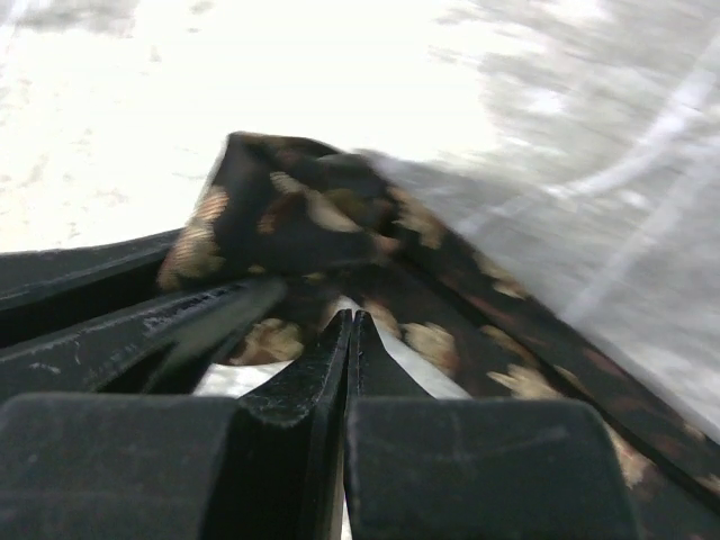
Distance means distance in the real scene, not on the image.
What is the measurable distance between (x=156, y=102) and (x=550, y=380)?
9.81 inches

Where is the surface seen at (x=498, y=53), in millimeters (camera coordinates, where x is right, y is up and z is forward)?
(53, 87, 178)

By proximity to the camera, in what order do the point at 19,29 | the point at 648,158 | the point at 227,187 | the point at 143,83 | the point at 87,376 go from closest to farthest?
the point at 87,376 < the point at 227,187 < the point at 648,158 < the point at 143,83 < the point at 19,29

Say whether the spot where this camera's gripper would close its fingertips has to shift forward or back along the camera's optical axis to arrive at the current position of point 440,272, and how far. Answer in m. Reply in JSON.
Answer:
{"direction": "forward", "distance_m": 0.051}

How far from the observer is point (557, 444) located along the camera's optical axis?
31mm

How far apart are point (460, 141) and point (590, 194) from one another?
5.7 centimetres

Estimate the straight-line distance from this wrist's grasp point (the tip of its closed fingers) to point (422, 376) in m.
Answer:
0.09

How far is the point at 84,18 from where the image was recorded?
250 millimetres

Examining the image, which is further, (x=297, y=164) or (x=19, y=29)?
(x=19, y=29)

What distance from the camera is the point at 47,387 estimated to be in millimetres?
77

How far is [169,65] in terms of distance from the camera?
0.24 m

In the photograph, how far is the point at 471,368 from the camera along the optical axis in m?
0.20

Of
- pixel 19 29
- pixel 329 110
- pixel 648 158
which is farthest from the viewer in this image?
pixel 19 29

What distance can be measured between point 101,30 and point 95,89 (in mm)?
33

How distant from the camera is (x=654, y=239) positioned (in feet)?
0.57

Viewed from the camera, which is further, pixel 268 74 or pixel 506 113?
pixel 268 74

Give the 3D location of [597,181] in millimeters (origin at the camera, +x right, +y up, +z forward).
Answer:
(92, 34, 176)

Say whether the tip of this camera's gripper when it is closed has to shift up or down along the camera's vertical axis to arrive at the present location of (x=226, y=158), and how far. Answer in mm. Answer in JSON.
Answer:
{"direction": "up", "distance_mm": 45}

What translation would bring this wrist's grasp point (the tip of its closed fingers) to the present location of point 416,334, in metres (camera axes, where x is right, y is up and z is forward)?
(0.028, -0.014, 0.063)

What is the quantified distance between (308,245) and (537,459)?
9.1 cm

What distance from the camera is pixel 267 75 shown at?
0.22 m

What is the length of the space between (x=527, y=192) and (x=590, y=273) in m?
0.04

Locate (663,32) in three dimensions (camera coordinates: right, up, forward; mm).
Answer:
(106, 85, 157)

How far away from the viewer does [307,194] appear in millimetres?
115

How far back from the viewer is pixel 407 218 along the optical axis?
200 mm

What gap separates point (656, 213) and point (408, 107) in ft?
0.36

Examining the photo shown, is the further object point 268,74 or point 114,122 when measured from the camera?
point 114,122
